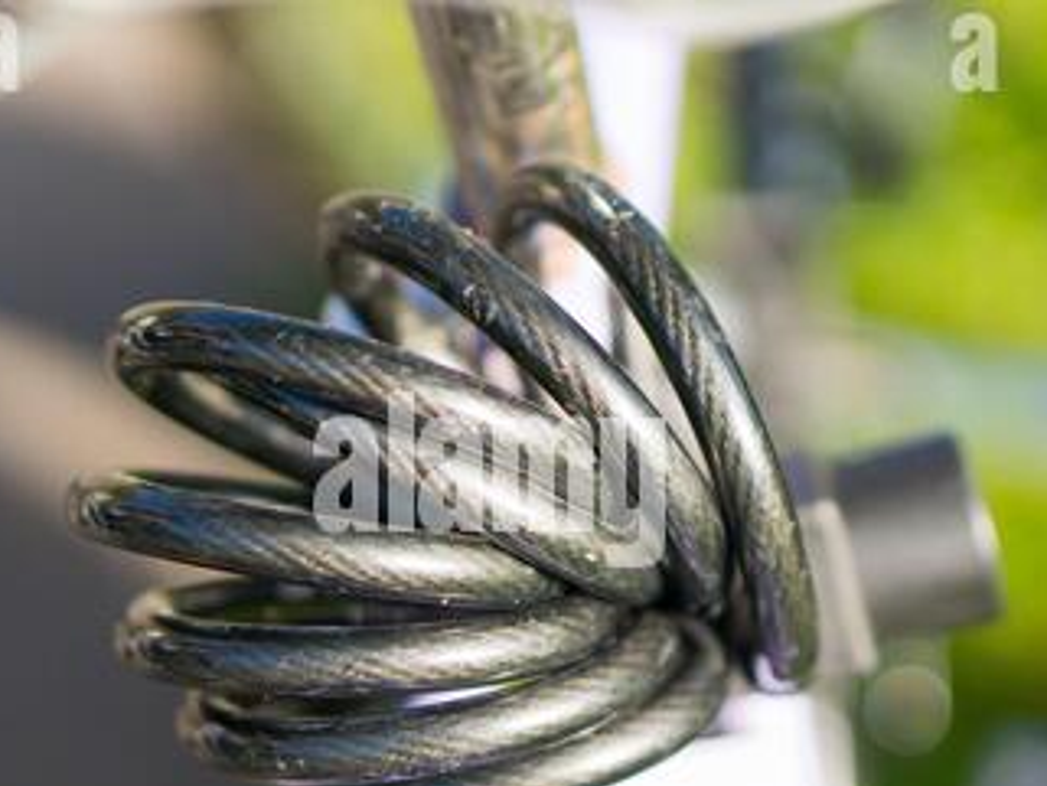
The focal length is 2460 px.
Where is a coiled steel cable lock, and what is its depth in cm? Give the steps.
Location: (487, 601)
Edge pixels: (70, 516), (989, 549)
Size in pixels = √((989 − 70)² + (549 − 516)²) = 920 px
True size ≈ 15.5 cm
Depth = focal length × true size ÷ size in pixels = 2460 × 15.5 ÷ 920 = 41.4 cm
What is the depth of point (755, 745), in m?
0.522
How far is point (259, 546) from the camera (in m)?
0.399
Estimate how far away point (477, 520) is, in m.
0.402
